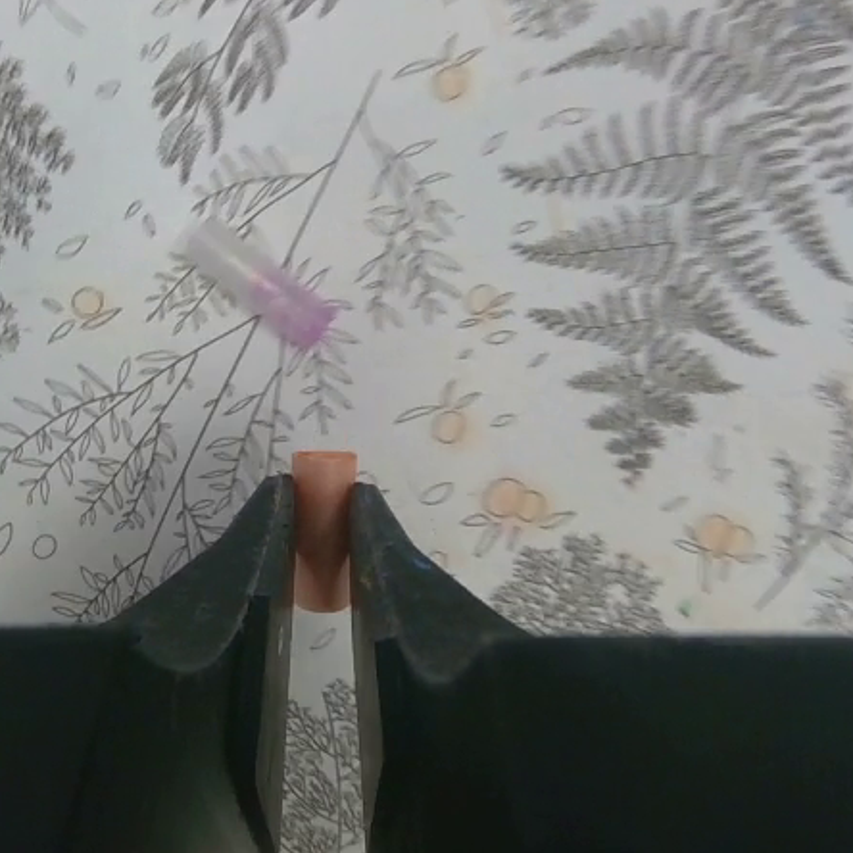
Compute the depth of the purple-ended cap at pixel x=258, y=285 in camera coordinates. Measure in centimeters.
19.1
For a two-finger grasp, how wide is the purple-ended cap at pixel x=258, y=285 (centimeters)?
1.4
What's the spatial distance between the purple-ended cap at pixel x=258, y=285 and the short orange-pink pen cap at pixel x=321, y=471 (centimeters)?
6.6
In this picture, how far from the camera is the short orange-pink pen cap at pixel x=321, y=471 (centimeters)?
14.3
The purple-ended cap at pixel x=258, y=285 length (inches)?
1.6
